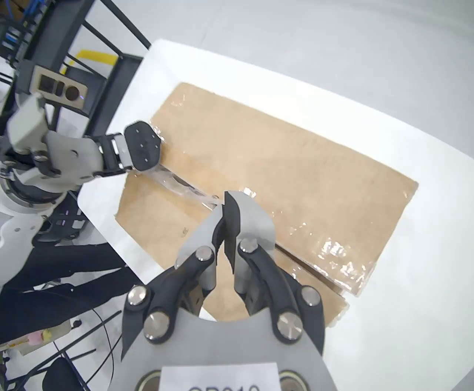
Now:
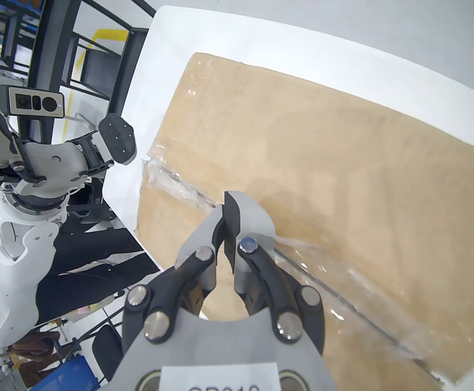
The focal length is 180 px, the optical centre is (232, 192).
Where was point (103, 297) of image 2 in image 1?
[64, 320]
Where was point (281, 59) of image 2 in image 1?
[257, 93]
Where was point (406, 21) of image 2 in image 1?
[353, 72]
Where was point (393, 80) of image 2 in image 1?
[335, 112]
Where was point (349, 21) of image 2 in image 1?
[309, 70]
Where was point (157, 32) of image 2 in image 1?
[152, 61]
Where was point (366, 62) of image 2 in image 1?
[316, 99]
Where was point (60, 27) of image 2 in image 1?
[60, 43]
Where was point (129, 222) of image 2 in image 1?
[108, 230]
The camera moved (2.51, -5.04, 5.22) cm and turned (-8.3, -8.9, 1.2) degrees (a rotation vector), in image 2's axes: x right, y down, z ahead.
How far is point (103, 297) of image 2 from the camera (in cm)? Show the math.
Match in image 1: (64, 320)
Lens distortion: too large to triangulate
Estimated depth ≈ 72.7 cm
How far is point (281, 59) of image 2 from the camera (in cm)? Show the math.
Match in image 1: (257, 93)
Lens distortion: too large to triangulate
Estimated depth ≈ 29.6 cm
